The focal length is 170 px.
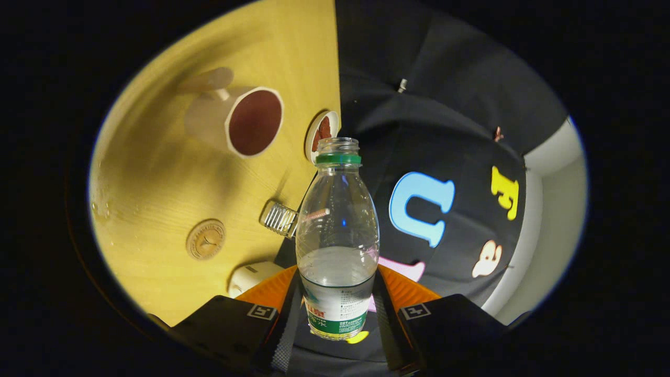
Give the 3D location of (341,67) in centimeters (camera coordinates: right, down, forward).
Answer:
(0.5, -79.3, 67.8)

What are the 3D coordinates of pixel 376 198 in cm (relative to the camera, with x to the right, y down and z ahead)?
(14.6, 1.3, 69.7)

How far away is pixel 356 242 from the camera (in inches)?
3.95

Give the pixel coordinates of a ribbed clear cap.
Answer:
[280,217]

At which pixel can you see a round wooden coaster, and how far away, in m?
[205, 240], 0.240 m

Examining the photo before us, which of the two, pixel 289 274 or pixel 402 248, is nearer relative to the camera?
pixel 289 274

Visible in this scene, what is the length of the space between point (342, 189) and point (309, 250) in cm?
4.9

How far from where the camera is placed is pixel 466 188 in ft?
2.255

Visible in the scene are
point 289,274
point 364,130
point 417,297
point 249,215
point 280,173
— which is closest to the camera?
point 417,297

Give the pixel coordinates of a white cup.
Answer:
(241, 121)

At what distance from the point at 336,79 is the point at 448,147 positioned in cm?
67.3

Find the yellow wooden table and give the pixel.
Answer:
[157, 177]

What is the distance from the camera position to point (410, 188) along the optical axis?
699 millimetres

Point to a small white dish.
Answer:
(320,133)

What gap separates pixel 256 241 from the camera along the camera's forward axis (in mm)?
439

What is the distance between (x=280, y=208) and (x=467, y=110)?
1101 mm

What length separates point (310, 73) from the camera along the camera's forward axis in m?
0.340

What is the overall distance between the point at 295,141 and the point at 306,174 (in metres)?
0.170

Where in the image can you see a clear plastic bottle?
[337,230]

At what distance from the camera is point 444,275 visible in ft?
1.949

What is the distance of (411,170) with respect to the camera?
2.374 ft

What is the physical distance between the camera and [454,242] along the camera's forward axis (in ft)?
2.063

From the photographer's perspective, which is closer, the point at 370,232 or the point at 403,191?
the point at 370,232
